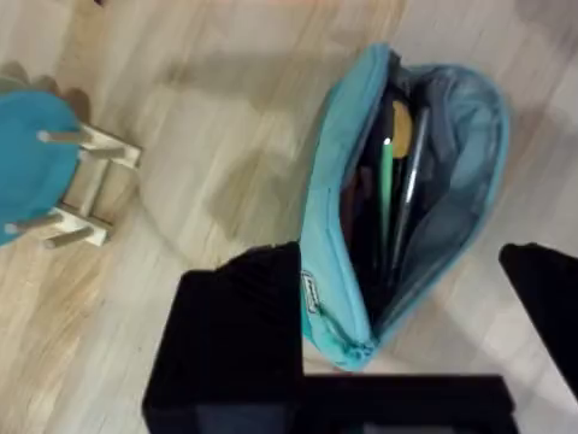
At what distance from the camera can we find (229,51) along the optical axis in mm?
340

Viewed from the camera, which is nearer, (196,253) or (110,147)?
(110,147)

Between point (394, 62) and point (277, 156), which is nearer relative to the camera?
point (394, 62)

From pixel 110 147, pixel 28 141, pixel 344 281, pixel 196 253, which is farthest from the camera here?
pixel 196 253

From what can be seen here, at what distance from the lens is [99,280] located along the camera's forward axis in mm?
372

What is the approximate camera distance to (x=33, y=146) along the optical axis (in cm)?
29.4

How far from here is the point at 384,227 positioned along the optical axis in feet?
1.063

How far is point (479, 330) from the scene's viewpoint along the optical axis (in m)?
0.375

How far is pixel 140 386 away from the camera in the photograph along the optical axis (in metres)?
0.387

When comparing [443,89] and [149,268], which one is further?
[149,268]

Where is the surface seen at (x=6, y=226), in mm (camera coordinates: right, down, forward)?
(-184, 6, 292)

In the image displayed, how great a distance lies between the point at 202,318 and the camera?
13.1 cm

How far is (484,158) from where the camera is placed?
273 mm

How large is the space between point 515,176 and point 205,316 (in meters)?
0.313

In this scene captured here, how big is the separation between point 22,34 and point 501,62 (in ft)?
1.208

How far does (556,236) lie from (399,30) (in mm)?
214

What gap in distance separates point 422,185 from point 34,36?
1.028ft

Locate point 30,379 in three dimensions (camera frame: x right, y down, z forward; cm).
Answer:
(-22.4, 14.1, 38.7)

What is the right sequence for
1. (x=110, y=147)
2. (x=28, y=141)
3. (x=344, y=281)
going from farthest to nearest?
1. (x=110, y=147)
2. (x=28, y=141)
3. (x=344, y=281)

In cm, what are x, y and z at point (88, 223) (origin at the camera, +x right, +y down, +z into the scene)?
(-15.6, 0.5, 34.8)

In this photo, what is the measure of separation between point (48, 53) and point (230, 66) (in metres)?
0.139

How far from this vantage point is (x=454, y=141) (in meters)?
0.298

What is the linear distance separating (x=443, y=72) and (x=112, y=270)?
299mm
